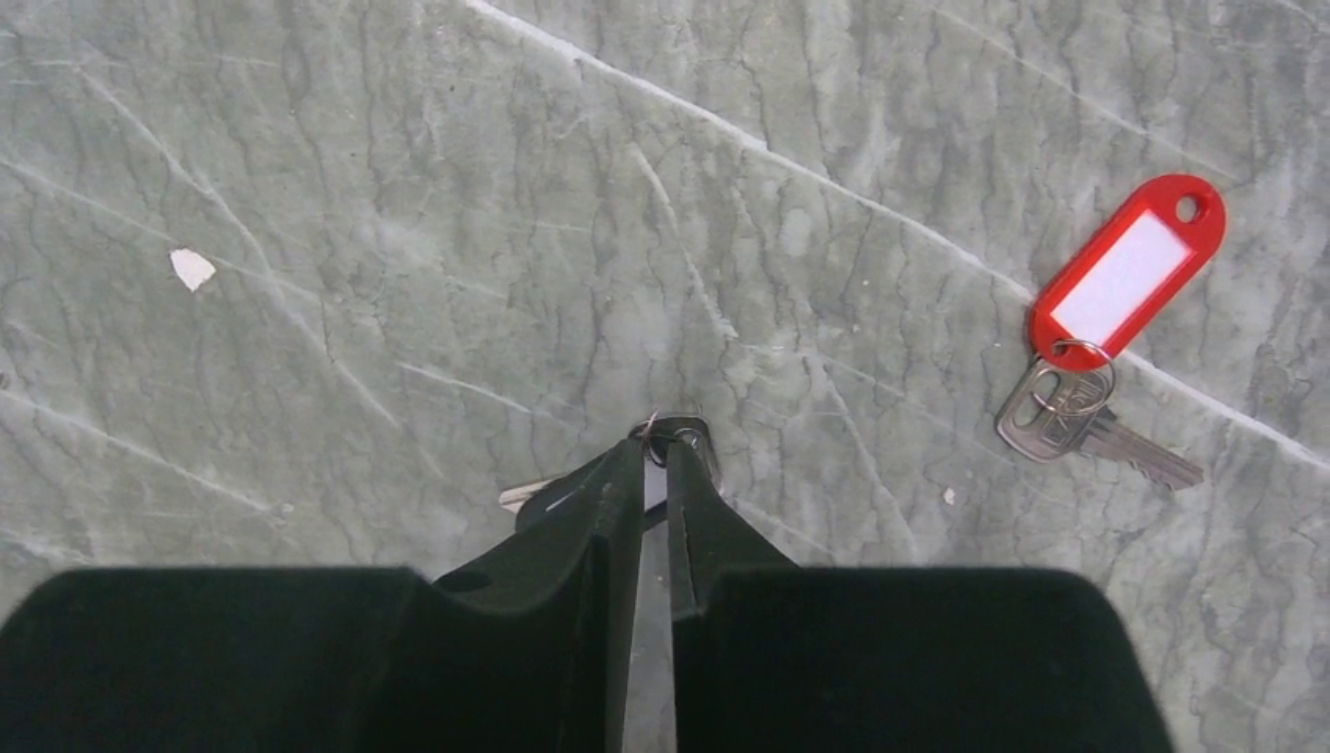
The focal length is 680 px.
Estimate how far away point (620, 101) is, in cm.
14.2
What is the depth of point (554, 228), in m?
0.15
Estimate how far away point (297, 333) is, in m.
0.15
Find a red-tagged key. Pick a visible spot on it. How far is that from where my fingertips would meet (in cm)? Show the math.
Where the fingertips would meet: pixel (650, 459), depth ≈ 14.9 cm
Red-tagged key: pixel (1156, 242), depth ≈ 14.6 cm
Ahead = object depth - fingertip depth = 14.6 - 14.9 = -0.3 cm
Right of the fingertips ≈ 11.0 cm
Down from the fingertips ≈ -4.7 cm
Straight-line distance = √(ahead² + right² + down²) = √((-0.3)² + 11.0² + (-4.7)²) = 12.0 cm
